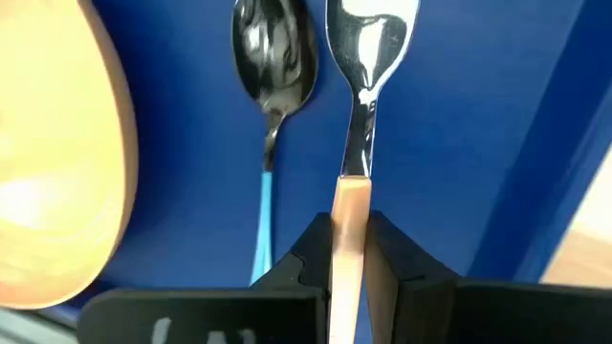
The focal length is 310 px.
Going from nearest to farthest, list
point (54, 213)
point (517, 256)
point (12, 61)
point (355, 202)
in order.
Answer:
point (355, 202), point (517, 256), point (12, 61), point (54, 213)

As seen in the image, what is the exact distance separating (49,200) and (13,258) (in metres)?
0.05

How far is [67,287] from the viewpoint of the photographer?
7.58 inches

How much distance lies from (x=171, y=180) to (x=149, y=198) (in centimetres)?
2.3

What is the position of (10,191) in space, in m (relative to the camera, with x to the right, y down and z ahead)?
(-0.212, 0.013, 0.219)

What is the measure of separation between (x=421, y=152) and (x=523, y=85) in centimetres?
5.3

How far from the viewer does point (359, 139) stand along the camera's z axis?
90 mm

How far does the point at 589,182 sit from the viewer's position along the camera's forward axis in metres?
0.14

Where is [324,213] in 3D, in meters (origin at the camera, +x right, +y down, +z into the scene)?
(0.006, 0.013, 0.104)

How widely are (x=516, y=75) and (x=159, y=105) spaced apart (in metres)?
0.18

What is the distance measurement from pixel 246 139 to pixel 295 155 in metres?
0.03

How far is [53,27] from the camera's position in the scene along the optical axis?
17.5 cm

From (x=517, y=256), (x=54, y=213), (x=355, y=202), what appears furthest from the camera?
(x=54, y=213)

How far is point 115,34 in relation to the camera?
171mm

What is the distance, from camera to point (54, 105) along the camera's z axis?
19.1 cm

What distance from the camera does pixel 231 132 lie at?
6.89 inches

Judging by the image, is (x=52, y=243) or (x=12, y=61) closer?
(x=12, y=61)

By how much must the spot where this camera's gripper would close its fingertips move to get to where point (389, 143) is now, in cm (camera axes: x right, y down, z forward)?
(3.2, -3.4, 5.0)

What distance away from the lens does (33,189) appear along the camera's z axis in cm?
21.5

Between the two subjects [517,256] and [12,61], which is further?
[12,61]

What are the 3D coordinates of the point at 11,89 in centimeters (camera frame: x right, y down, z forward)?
(-18.7, -5.3, 19.4)

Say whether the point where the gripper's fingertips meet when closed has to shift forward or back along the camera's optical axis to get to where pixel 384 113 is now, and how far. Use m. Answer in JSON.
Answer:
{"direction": "forward", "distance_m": 0.046}

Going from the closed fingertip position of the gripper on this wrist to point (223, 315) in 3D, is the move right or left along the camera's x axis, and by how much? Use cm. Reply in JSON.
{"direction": "left", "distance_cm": 2.0}

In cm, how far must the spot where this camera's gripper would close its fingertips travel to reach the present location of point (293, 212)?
7.6

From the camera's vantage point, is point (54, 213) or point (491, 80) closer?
point (491, 80)

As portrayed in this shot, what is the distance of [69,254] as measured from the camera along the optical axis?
0.21 metres
